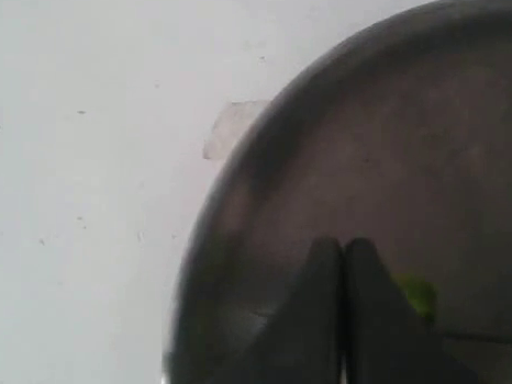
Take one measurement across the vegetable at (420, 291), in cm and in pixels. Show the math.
Actual size ≈ 1.6 cm
Endpoints: (409, 275), (436, 316)
Size in the image = √((436 - 409)² + (316 - 275)²) = 49 px
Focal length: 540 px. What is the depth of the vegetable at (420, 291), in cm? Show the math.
Depth = focal length × actual size / size in the image = 540 × 1.6 / 49 = 17.6 cm
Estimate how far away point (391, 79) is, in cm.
21.0
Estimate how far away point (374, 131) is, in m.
0.204
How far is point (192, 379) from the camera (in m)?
0.171
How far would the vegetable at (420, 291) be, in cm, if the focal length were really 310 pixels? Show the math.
Depth = focal length × actual size / size in the image = 310 × 1.6 / 49 = 10.1 cm
